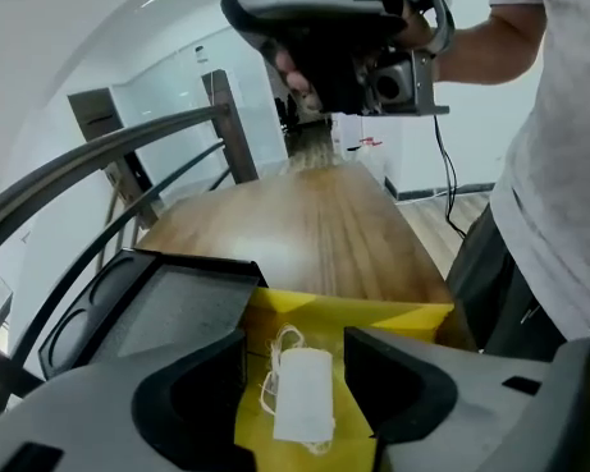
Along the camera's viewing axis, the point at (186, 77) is 3.07 m out.
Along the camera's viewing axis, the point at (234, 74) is 3.11 m out.
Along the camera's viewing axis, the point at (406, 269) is 0.25 m out.
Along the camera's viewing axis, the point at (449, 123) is 1.18 m out.
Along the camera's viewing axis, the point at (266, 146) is 3.88 m out.
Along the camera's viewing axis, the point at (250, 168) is 1.60 m out.
